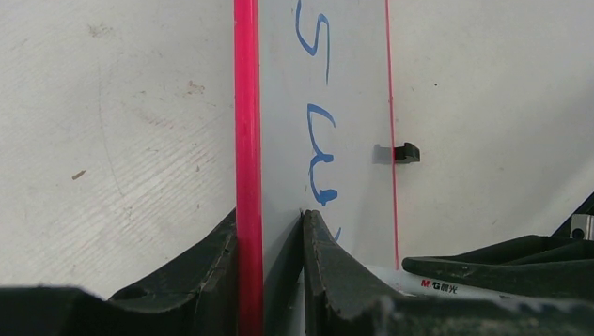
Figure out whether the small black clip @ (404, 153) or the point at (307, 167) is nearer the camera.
The point at (307, 167)
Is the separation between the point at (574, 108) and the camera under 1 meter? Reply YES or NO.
YES
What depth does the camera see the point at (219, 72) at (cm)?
38.0 centimeters
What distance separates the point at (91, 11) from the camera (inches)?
14.1 inches
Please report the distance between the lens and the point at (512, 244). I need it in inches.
8.0 inches
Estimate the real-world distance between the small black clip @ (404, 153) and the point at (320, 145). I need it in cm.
24.6 centimeters
